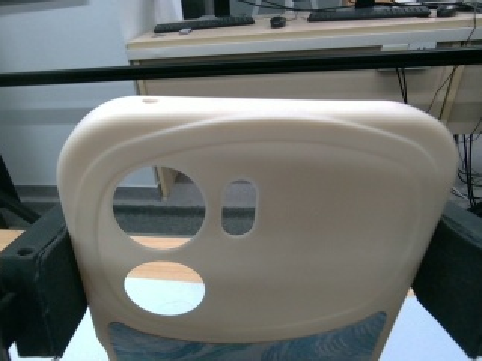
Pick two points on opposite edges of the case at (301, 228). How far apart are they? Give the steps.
Actual size ≈ 7.8 cm
Edges: (70, 228), (433, 228)
Apparent size = 433 − 70 = 363 px
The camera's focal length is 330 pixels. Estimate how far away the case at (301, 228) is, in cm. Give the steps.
Distance from the camera = focal length × actual size ÷ apparent size = 330 × 7.8 ÷ 363 = 7.1 cm
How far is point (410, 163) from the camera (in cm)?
6.4
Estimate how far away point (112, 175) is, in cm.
6.5
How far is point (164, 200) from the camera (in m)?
1.651
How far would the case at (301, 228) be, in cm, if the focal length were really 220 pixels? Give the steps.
Distance from the camera = focal length × actual size ÷ apparent size = 220 × 7.8 ÷ 363 = 4.7 cm
